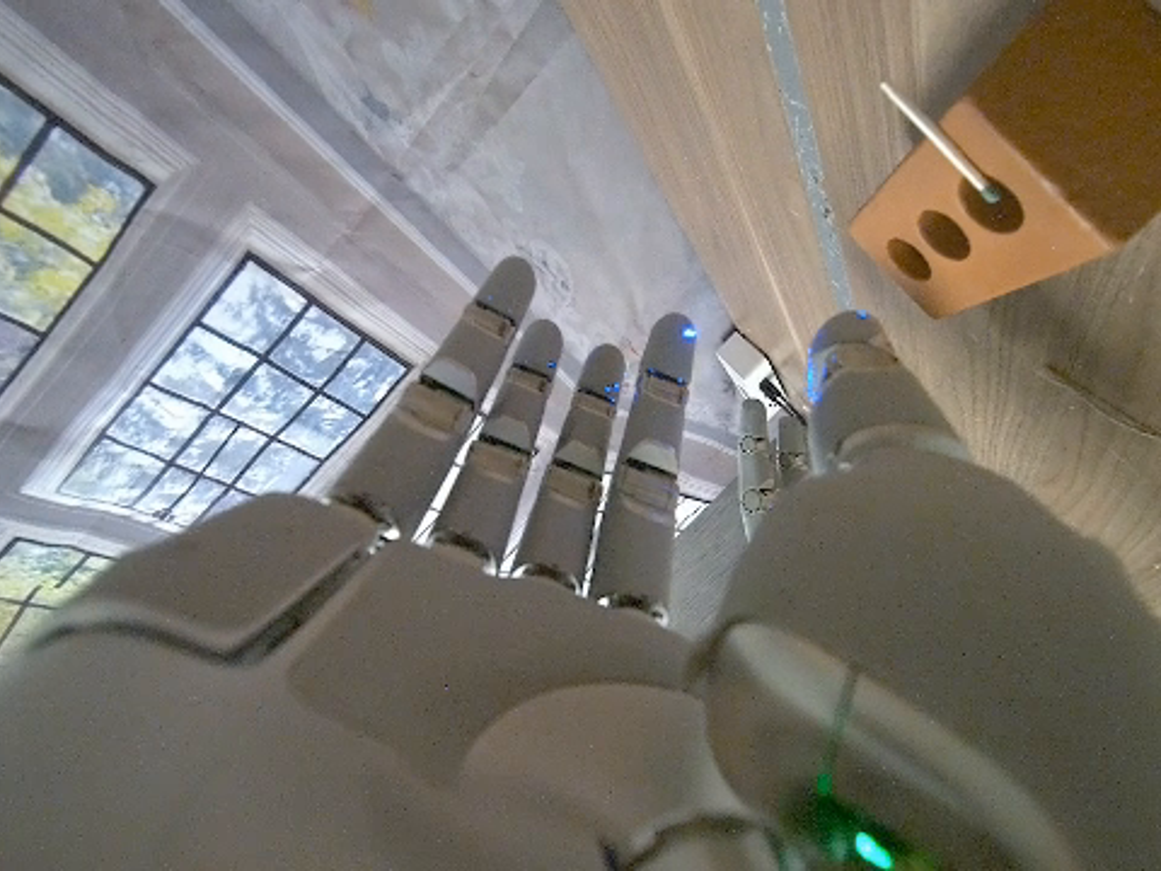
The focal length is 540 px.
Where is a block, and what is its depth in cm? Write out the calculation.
Location: (1050, 148)
Endpoints: (996, 58), (1099, 255)
Size in the image = sqrt((1099 - 996)**2 + (255 - 58)**2) = 222 px
Actual size ~ 5.4 cm
Distance from the camera = focal length * actual size / size in the image = 540 * 5.4 / 222 = 13.1 cm
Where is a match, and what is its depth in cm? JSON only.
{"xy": [942, 146], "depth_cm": 15.4}
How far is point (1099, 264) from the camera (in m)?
0.197
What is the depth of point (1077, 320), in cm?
22.7
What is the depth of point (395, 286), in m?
0.493
